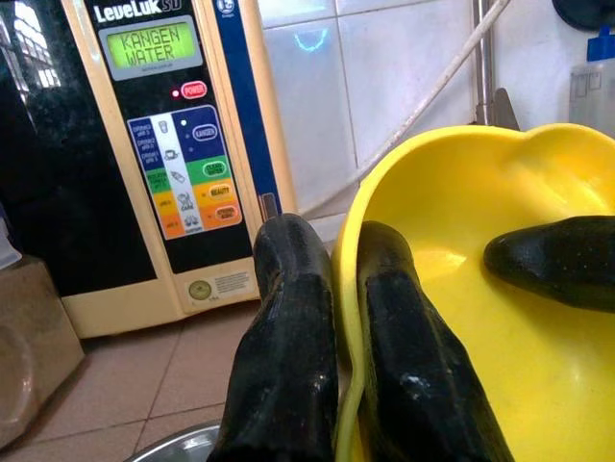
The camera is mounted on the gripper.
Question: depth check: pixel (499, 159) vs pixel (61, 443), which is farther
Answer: Pixel (61, 443)

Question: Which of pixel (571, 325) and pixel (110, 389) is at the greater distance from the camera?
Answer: Pixel (110, 389)

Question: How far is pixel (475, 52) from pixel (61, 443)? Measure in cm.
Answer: Approximately 56.0 cm

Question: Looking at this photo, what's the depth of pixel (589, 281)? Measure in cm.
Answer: Approximately 11.8 cm

